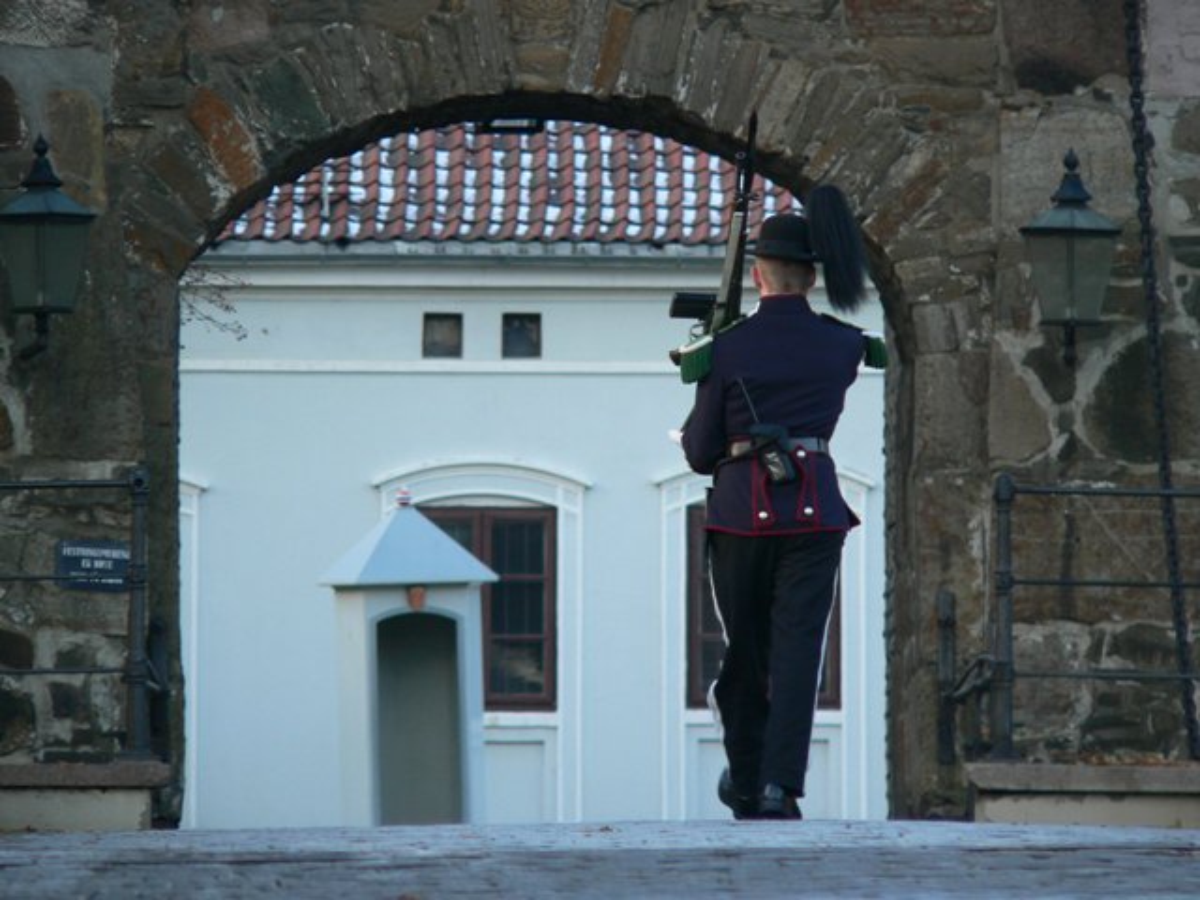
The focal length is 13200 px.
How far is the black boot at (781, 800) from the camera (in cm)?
4135.0
